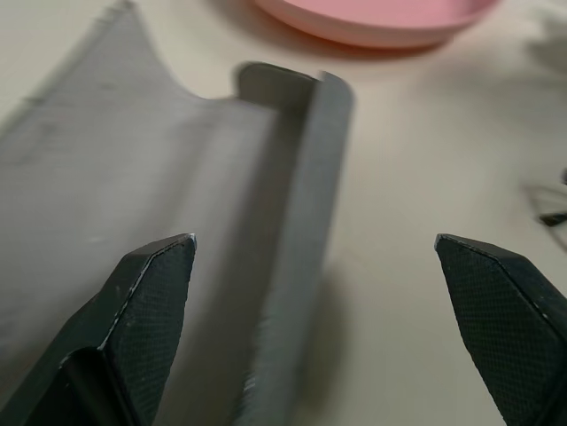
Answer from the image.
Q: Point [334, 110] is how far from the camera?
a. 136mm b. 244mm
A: a
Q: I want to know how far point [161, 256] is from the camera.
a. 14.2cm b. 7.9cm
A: b
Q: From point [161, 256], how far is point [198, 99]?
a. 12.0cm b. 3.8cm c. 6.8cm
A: a
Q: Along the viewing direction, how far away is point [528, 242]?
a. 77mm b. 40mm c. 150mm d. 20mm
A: c
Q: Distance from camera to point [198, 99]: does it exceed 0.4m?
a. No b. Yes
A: a
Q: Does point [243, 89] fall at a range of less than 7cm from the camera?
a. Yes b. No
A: b
